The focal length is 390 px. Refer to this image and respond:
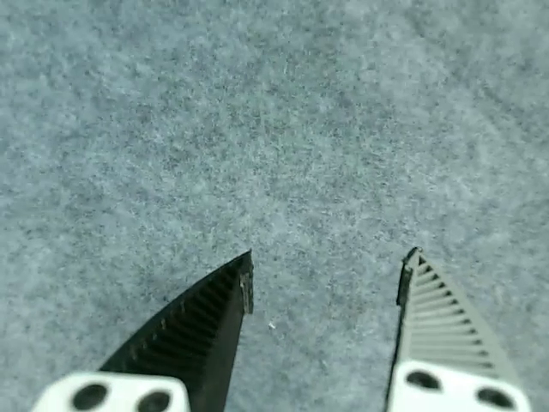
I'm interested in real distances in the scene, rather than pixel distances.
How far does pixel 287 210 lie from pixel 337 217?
19mm

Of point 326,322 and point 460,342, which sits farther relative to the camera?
point 326,322

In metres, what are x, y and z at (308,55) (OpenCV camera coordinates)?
(0.012, -0.054, 0.138)

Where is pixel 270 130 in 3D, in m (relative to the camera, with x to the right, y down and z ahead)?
(-0.001, -0.028, 0.144)

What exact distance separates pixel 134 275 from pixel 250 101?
0.082 meters

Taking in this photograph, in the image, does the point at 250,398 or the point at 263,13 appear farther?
the point at 250,398

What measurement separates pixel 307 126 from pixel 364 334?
0.086m

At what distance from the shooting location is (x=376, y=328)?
156mm

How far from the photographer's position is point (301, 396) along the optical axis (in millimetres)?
162

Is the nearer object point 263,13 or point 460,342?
point 460,342

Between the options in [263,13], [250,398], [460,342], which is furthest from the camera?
[250,398]

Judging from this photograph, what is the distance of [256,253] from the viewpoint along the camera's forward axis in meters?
0.153

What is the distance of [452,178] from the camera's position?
144mm

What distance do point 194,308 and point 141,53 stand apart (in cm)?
9.5

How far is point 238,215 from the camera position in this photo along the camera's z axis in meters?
0.150

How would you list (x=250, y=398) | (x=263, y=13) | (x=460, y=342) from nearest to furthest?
(x=460, y=342), (x=263, y=13), (x=250, y=398)

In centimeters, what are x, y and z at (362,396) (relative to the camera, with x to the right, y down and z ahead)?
(3.7, 7.8, 16.1)

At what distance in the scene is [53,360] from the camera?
163 mm

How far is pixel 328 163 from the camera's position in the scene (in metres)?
0.145

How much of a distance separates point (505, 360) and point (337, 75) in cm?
10.2

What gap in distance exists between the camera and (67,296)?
0.158 metres

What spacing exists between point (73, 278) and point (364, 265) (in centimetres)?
11.6

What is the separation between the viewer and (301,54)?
0.454ft
